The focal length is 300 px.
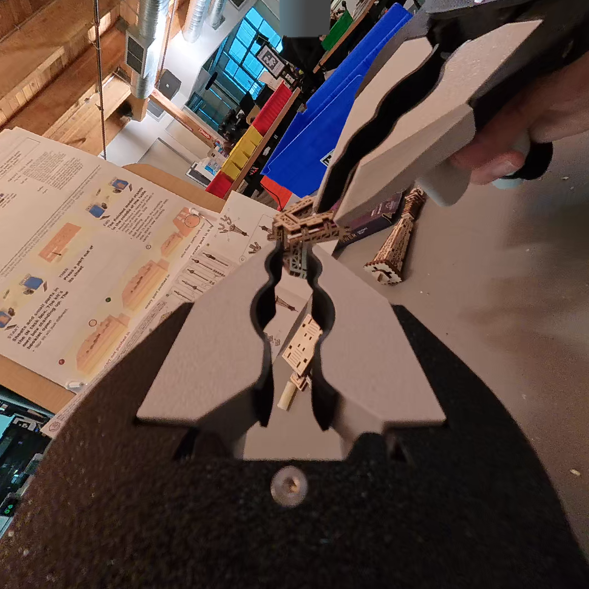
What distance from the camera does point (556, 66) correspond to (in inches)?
4.16

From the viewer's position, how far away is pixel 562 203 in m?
0.188

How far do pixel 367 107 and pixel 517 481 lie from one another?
150 mm

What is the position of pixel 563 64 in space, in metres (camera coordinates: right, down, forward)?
(0.097, -0.084, 0.106)

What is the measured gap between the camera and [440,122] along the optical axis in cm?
11.2

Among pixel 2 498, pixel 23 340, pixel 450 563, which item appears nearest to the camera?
pixel 450 563

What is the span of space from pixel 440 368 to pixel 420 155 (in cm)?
8.4

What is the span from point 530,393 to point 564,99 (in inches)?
5.40

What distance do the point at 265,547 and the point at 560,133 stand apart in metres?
0.226

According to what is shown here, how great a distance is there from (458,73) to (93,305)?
0.430 metres

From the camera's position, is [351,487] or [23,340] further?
[23,340]

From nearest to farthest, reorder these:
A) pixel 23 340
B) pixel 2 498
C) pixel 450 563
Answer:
pixel 450 563 < pixel 23 340 < pixel 2 498

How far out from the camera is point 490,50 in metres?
0.114

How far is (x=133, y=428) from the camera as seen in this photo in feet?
0.209

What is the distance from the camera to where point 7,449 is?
205.3cm

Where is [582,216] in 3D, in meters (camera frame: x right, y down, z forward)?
(0.167, -0.046, 0.175)

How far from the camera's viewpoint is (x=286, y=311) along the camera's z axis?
37.0 centimetres

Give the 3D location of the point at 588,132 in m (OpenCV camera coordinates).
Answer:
(0.197, -0.109, 0.199)

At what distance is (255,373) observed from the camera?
0.075m

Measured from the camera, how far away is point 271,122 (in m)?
2.003

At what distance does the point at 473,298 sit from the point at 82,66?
6599mm

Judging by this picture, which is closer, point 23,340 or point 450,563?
point 450,563
